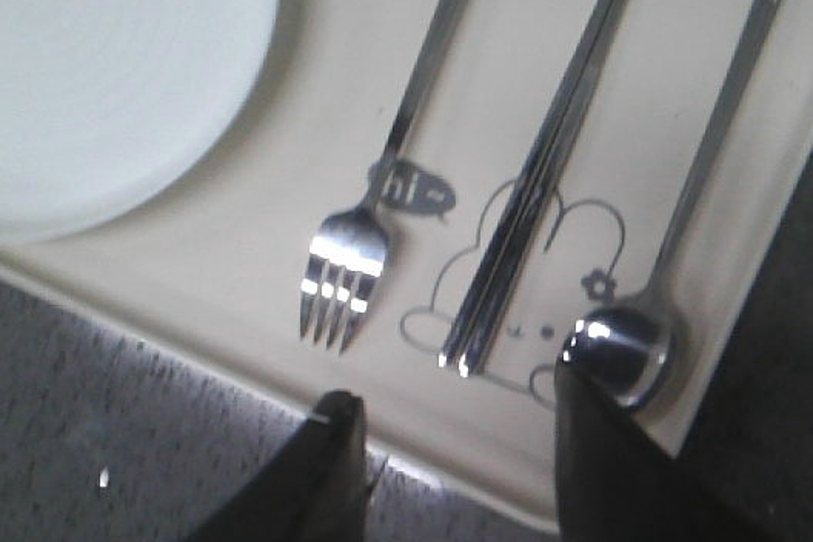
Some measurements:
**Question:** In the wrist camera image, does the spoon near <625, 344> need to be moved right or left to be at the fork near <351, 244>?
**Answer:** left

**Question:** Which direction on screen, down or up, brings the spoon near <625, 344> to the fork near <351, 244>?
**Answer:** up

